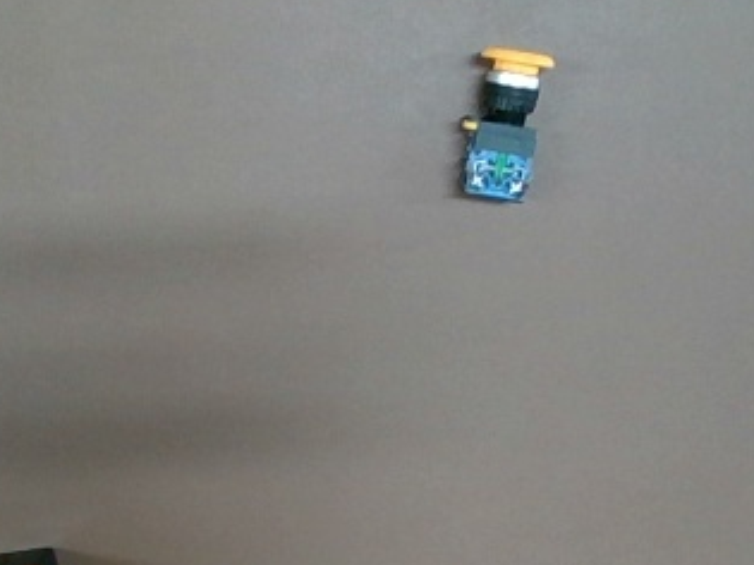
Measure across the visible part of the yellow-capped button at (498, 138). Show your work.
Actual span ≈ 7.6 cm
Edges: (487, 197), (516, 52)
Span in pixels = √((516 - 487)² + (197 - 52)²) = 148 px
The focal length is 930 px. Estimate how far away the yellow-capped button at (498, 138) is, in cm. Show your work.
Distance from the camera = focal length · actual span / span in pixels = 930 · 7.6 / 148 = 47.8 cm
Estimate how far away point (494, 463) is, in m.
0.569
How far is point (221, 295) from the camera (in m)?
0.536
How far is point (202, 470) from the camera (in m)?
0.566
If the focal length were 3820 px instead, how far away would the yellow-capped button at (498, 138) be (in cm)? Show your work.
Distance from the camera = focal length · actual span / span in pixels = 3820 · 7.6 / 148 = 196.2 cm
